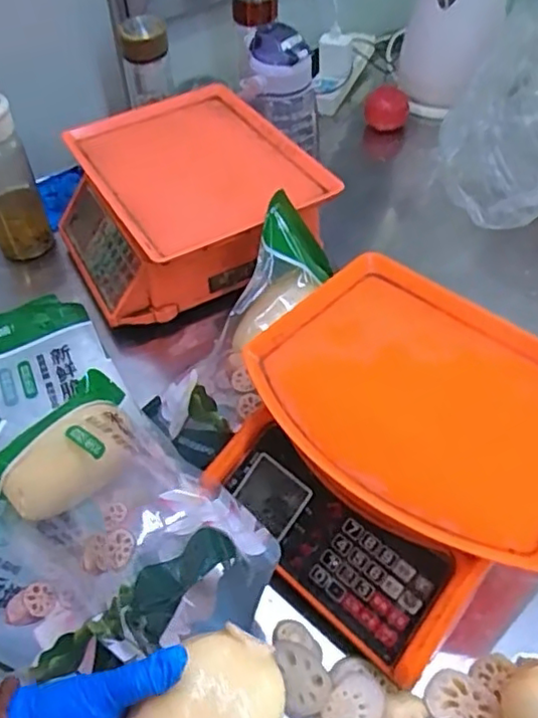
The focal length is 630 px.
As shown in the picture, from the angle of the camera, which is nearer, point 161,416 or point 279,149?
point 161,416

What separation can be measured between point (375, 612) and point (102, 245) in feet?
1.70

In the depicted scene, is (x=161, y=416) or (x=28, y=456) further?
(x=161, y=416)

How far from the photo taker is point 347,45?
103.3cm

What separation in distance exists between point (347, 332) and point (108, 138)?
45.3 cm

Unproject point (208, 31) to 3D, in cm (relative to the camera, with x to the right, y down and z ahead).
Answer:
(-9.7, -51.9, 100.8)

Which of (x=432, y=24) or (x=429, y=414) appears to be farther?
(x=432, y=24)

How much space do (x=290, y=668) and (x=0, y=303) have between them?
591 millimetres

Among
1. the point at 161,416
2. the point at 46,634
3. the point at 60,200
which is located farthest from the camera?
the point at 60,200

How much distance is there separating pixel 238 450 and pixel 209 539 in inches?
4.85

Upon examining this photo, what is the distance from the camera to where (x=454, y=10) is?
0.94 m

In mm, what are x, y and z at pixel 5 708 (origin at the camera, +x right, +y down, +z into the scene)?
(-148, 197, 342)

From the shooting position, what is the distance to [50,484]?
54.7cm

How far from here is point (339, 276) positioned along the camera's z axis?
62.0 centimetres

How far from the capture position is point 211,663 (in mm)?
366

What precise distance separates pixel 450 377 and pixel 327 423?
0.11 meters

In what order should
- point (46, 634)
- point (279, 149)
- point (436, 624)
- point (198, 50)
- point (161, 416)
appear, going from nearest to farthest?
1. point (436, 624)
2. point (46, 634)
3. point (161, 416)
4. point (279, 149)
5. point (198, 50)

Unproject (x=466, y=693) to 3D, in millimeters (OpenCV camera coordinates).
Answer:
(148, 253, 488)

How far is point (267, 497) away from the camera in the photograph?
554 millimetres

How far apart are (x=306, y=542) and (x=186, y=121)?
1.917 ft

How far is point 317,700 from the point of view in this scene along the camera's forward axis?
472 mm

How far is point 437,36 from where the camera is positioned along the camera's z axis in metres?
0.97

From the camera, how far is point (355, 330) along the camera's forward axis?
0.57 m
